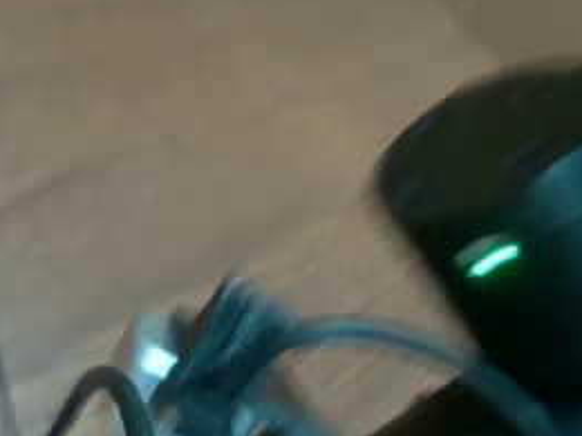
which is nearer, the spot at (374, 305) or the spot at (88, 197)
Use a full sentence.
Looking at the spot at (374, 305) and the spot at (88, 197), the camera sits closer to the spot at (88, 197).
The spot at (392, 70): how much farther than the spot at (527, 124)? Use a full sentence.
With the spot at (527, 124) set to zero depth, the spot at (392, 70) sits at 62.8 centimeters.
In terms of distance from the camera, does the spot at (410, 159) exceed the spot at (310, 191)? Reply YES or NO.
NO
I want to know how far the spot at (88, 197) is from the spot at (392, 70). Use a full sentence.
The spot at (88, 197) and the spot at (392, 70) are 42.3 centimeters apart.
